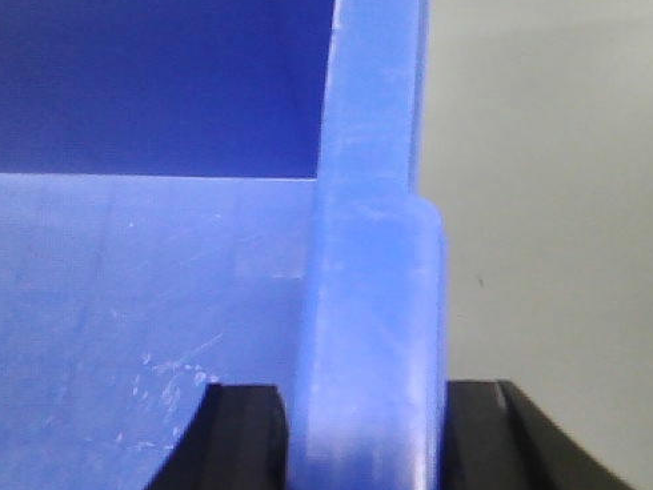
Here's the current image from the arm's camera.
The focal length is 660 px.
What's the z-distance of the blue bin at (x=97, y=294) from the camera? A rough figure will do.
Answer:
11 in from the camera.
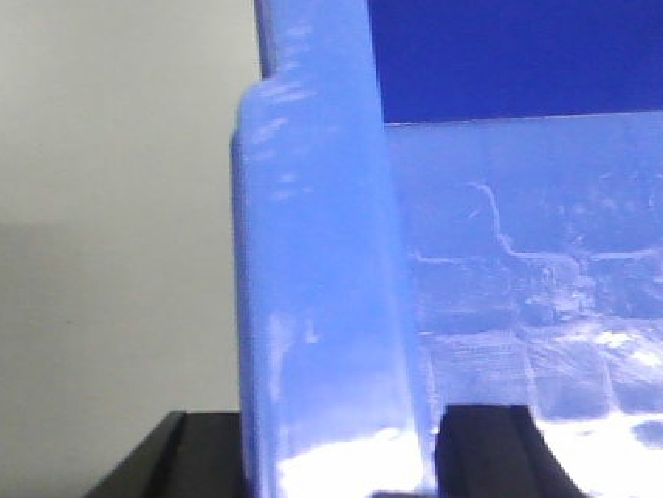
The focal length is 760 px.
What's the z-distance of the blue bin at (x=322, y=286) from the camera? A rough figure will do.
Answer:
4 in from the camera.
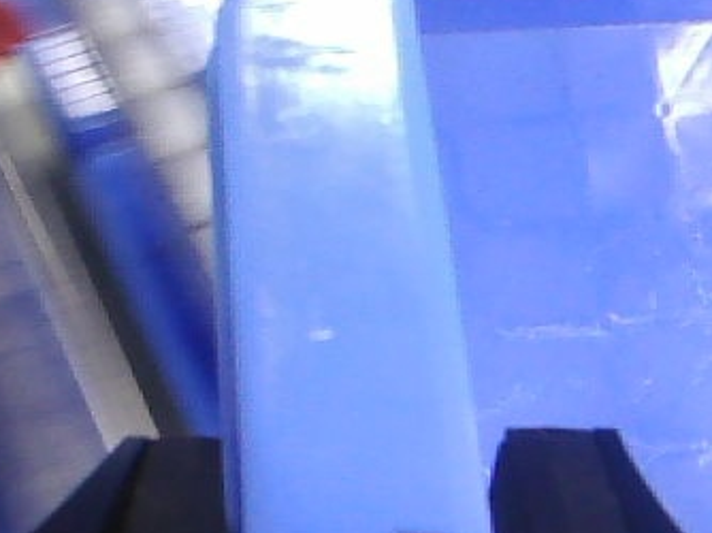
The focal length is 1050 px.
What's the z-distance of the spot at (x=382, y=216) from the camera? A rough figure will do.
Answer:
4 in from the camera.
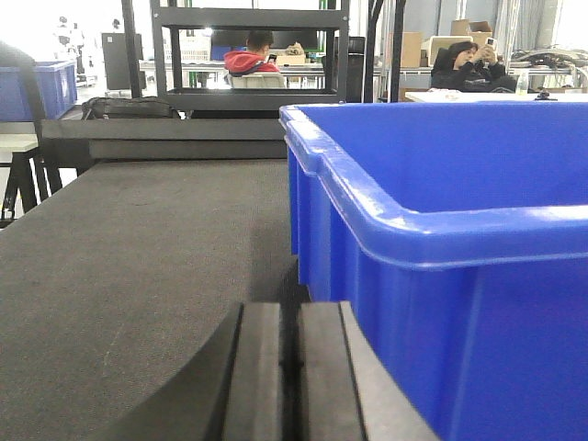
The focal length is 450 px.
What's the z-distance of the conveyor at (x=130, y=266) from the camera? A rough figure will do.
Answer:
20 in from the camera.
